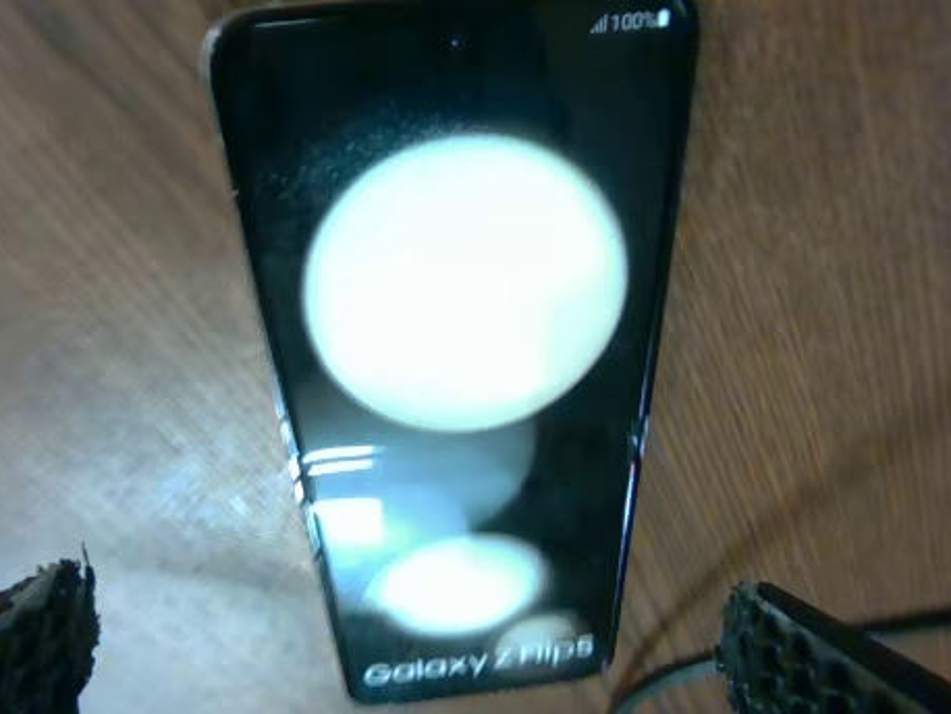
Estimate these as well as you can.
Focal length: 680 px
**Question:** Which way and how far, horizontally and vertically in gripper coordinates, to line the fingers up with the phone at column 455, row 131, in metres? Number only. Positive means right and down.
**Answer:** (0.006, -0.060)

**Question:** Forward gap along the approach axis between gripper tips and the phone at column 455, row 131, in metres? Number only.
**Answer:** 0.040

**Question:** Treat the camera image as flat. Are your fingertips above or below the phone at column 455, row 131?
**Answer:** below

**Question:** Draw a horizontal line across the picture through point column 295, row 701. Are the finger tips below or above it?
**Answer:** above

